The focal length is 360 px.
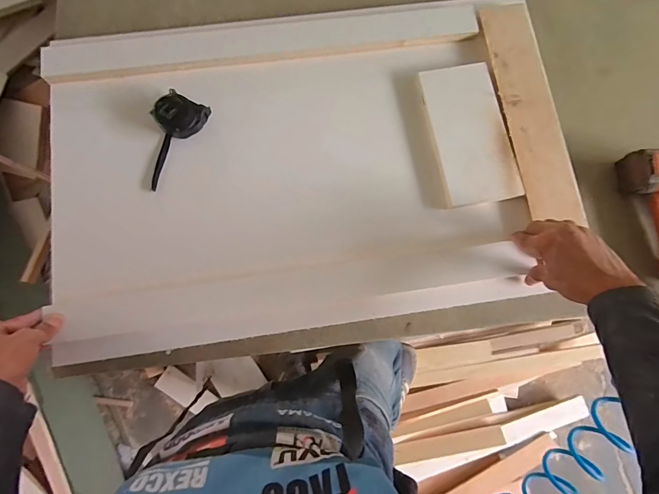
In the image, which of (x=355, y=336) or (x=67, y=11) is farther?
(x=67, y=11)

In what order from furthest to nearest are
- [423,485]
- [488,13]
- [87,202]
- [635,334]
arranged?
[423,485] > [488,13] > [87,202] > [635,334]

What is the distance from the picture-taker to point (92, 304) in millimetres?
505

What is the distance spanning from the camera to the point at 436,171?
0.533 m

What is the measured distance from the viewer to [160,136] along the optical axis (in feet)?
1.771

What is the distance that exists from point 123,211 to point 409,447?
107.2cm

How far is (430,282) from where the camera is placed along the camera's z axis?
20.49 inches

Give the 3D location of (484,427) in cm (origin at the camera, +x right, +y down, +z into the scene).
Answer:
(50.7, 58.8, 117.5)

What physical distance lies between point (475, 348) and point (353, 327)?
78.2 centimetres

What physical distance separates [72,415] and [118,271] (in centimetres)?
172.3

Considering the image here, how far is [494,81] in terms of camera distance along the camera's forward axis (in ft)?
1.824

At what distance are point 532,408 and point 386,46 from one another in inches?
47.40

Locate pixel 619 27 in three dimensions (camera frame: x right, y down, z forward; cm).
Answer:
(48.4, -36.6, 60.4)

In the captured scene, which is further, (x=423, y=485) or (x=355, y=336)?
(x=423, y=485)

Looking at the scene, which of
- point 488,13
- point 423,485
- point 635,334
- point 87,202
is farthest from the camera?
point 423,485

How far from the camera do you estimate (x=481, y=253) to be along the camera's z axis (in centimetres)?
51.9

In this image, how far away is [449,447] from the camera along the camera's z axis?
45.81 inches

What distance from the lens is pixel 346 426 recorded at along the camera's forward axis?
42.6cm

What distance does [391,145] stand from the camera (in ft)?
1.807

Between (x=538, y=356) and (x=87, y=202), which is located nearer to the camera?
(x=87, y=202)

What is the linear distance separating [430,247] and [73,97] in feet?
1.827

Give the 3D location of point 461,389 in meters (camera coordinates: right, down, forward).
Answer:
(0.423, 0.455, 1.155)

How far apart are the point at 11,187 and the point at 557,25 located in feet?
4.520
